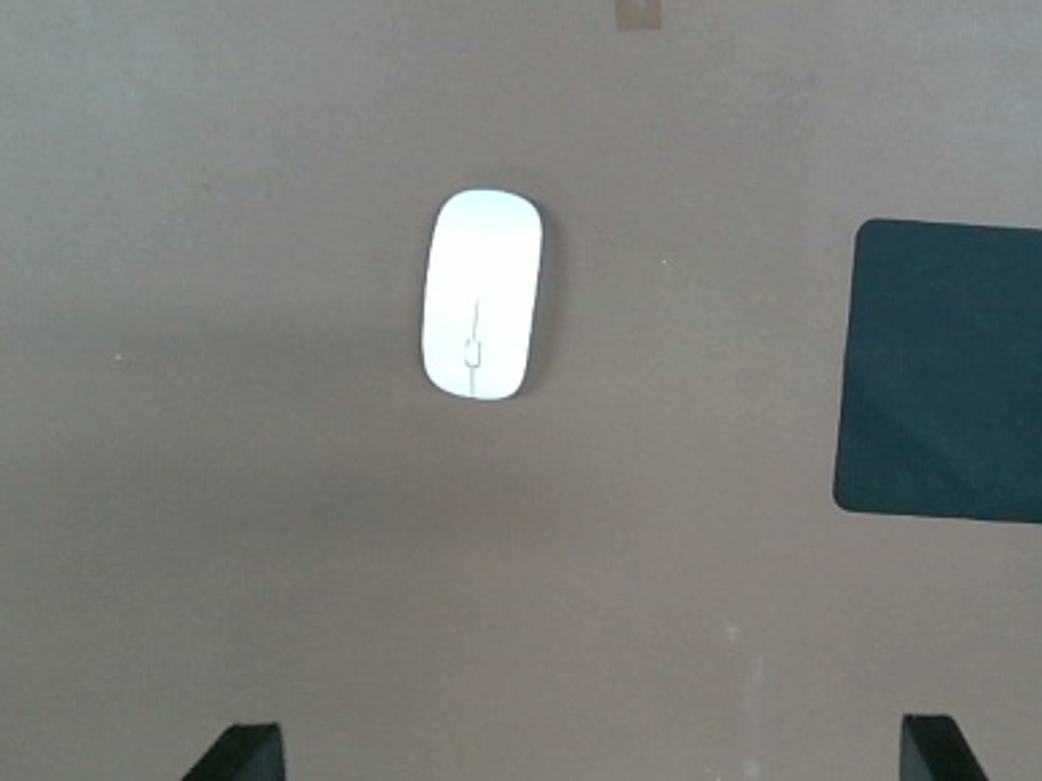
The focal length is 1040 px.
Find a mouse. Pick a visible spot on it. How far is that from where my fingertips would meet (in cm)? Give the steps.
Where the fingertips would meet: at (598, 737), depth ≈ 16.4 cm
Mouse: at (484, 253), depth ≈ 55.2 cm
Ahead = object depth - fingertip depth = 55.2 - 16.4 = 38.8 cm
Right of the fingertips ≈ -8.4 cm
Down from the fingertips ≈ -11.0 cm
Distance = √(ahead² + right² + down²) = √(38.8² + (-8.4)² + (-11.0)²) = 41.2 cm
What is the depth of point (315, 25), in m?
0.544
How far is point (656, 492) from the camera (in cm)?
58.1
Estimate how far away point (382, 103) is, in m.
0.550
